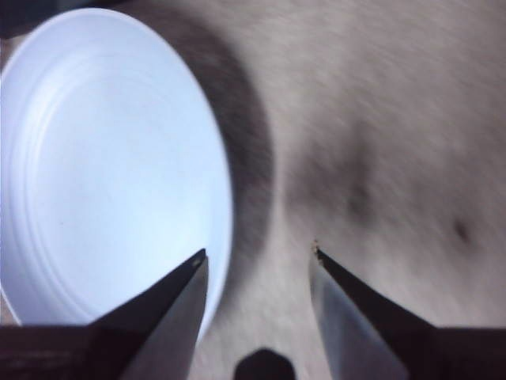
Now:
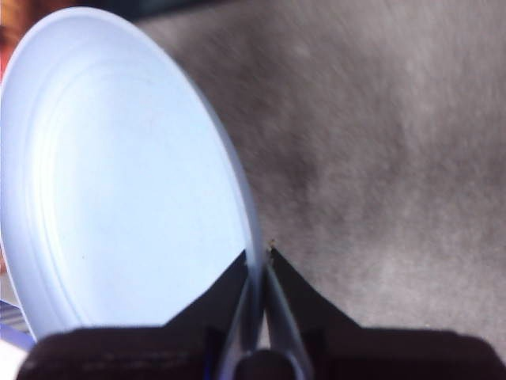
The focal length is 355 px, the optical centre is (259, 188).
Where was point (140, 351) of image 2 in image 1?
on the gripper
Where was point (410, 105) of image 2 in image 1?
[327, 123]
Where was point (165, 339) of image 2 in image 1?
on the gripper
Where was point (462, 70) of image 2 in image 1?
[379, 82]
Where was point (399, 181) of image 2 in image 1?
[321, 208]
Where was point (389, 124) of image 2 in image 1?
[307, 144]
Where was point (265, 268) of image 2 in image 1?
on the gripper
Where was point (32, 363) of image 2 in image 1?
on the gripper
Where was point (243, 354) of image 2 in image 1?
on the gripper
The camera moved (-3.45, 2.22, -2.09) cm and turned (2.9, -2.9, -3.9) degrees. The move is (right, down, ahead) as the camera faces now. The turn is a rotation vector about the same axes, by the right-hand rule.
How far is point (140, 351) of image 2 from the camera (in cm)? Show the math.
Match in image 1: it moves with the camera, so can't triangulate
Depth by eye ≈ 5.4 cm
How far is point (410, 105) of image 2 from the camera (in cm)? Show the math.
Match in image 1: (327, 123)
Lens distortion: small
Without the rotation = (327, 123) rotated by (-2.9, 2.9, 3.9) degrees = (349, 146)
Disparity in x = 349 − 410 = -61 px
Pixels from centre = 349 − 259 = 90 px
Depth = (focal length × move right − pixels from centre × move ahead) / disparity = (355 × (-3.45) − 90 × (-2.09)) / (-61) = (-1224.75 − (-188.1)) / (-61) = -1036.65 / (-61) = 17.0 cm
